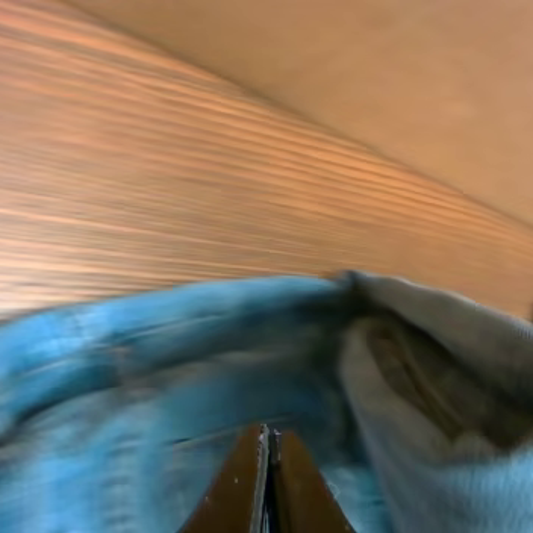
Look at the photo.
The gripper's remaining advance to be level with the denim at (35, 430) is 7.9 centimetres.
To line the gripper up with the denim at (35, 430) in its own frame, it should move 9.5 centimetres to the left and 7.3 centimetres down.
